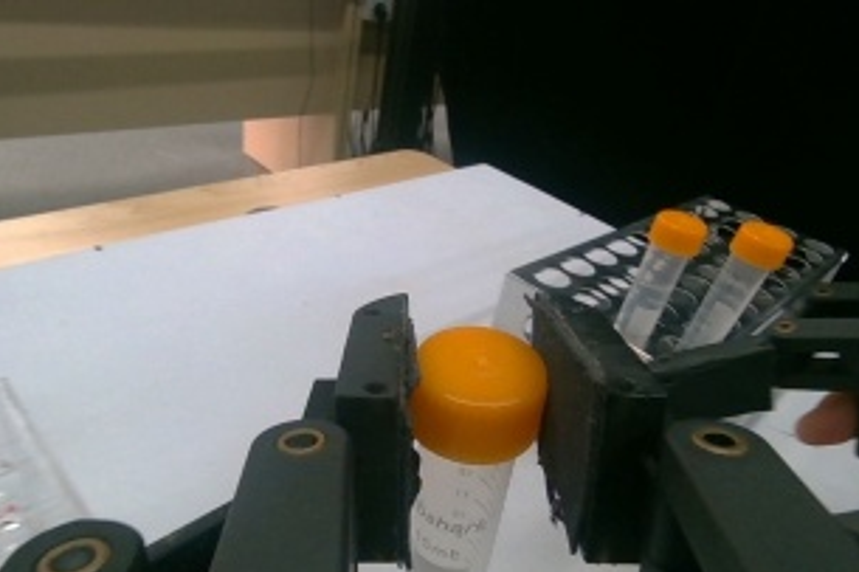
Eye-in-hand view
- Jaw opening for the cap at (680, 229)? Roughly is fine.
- 2 centimeters
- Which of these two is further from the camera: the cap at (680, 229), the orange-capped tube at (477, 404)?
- the cap
